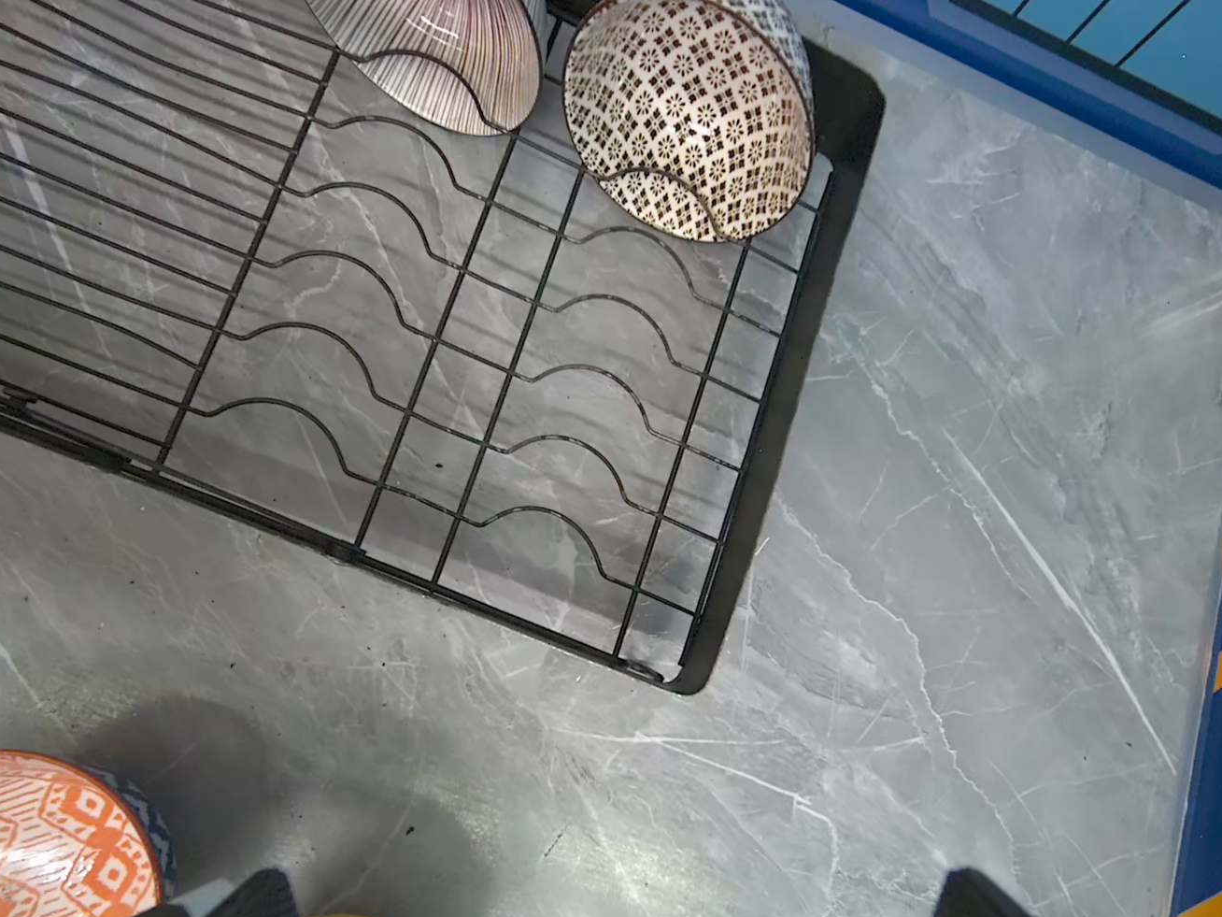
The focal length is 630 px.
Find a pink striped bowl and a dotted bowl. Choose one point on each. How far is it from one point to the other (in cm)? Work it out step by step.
Pink striped bowl: at (441, 59), depth: about 31.2 cm
Dotted bowl: at (689, 118), depth: about 30.5 cm
Difference in the image plane: about 12.6 cm
Depth difference = 31.2 - 30.5 = 0.7 cm
Straight-line distance = sqrt(difference in the image plane^2 + depth difference^2) = sqrt(12.6^2 + 0.7^2) = 12.6 cm
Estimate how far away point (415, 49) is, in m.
0.31
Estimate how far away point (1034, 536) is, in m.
0.36
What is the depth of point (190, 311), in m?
0.30
